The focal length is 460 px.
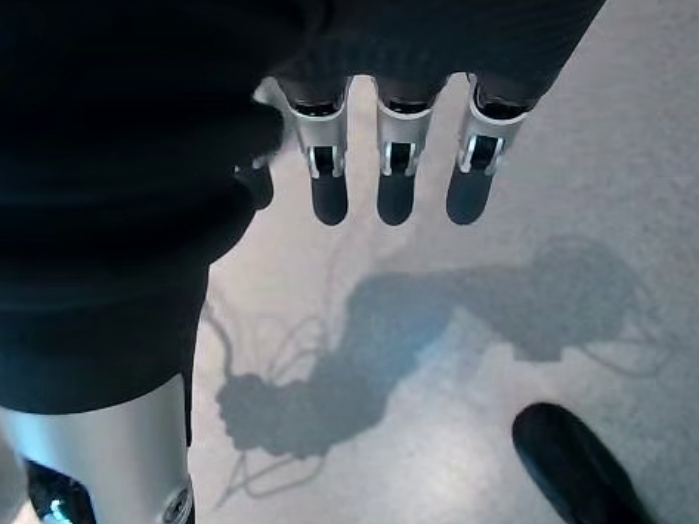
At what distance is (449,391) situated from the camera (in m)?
0.492

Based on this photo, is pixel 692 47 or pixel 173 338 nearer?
pixel 173 338

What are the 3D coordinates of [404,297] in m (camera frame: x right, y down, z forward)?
(0.062, 0.041, 0.531)

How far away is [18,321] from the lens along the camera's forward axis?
2.67 inches

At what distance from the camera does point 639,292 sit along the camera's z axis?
1.473 ft

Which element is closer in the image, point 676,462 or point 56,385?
point 56,385

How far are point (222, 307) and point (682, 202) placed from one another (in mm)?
523

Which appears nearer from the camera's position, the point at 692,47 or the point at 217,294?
the point at 692,47

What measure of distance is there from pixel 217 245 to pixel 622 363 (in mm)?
471

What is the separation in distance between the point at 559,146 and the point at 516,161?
0.139 ft

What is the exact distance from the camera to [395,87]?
0.460 ft

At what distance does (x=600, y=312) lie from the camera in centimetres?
45.7

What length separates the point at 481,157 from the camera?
0.158 m

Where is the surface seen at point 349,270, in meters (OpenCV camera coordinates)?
(-0.001, 0.011, 0.564)

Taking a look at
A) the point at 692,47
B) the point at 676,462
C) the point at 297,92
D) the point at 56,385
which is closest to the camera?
the point at 56,385

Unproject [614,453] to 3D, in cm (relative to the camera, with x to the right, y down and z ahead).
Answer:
(24.9, 18.1, 42.9)

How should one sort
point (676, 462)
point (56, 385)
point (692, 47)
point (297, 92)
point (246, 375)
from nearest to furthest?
point (56, 385)
point (297, 92)
point (676, 462)
point (692, 47)
point (246, 375)

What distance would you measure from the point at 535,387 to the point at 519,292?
0.320 feet

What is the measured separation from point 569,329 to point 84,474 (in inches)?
18.25

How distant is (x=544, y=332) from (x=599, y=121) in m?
0.218

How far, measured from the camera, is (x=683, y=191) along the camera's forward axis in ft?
1.490

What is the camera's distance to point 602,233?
1.546 feet

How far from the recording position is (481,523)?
0.454m
